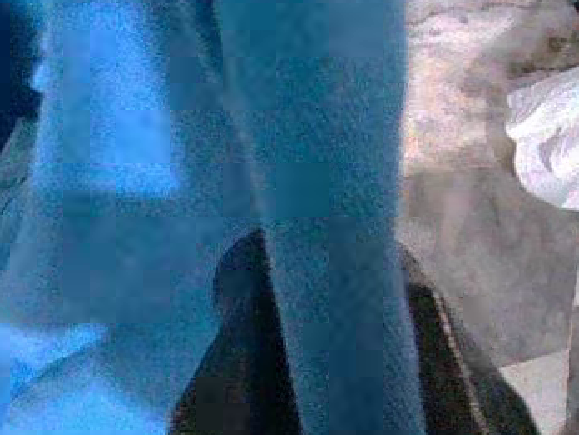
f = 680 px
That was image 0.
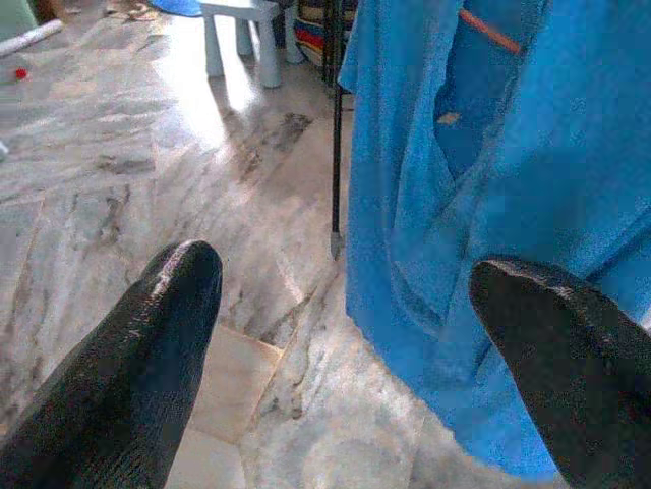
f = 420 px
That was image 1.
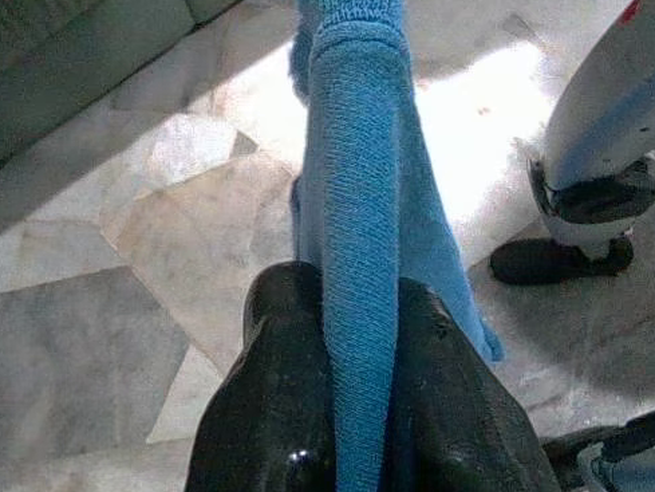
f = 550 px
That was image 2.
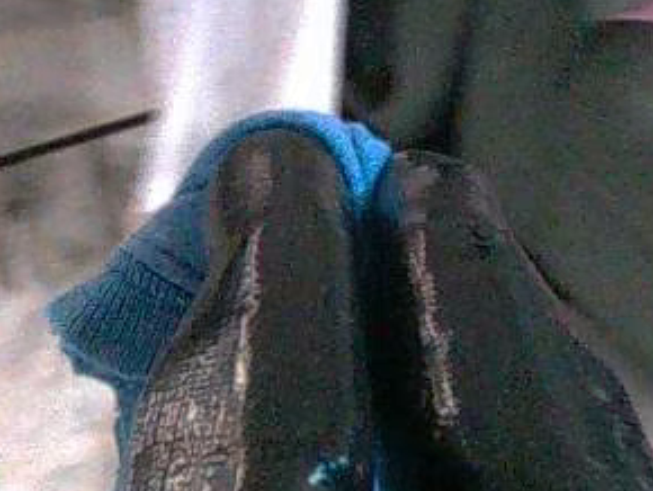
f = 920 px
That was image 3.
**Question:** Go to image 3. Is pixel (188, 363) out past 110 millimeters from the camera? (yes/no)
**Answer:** no

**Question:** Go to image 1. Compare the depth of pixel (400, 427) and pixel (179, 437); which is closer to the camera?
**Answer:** That would be pixel (179, 437).

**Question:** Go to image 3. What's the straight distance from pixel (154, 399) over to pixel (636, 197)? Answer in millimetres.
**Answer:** That's roughly 968 millimeters.

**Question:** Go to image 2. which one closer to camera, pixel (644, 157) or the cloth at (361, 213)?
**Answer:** That would be the cloth at (361, 213).

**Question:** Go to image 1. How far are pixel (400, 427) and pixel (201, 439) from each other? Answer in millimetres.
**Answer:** About 354 millimeters apart.

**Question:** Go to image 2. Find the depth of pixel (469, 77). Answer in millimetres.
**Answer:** I'd estimate 929 millimeters.

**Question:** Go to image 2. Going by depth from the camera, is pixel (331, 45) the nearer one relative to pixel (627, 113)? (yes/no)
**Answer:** yes

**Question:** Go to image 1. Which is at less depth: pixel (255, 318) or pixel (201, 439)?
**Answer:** It's pixel (201, 439).

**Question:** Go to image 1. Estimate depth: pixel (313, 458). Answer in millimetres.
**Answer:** Maybe 706 millimeters.

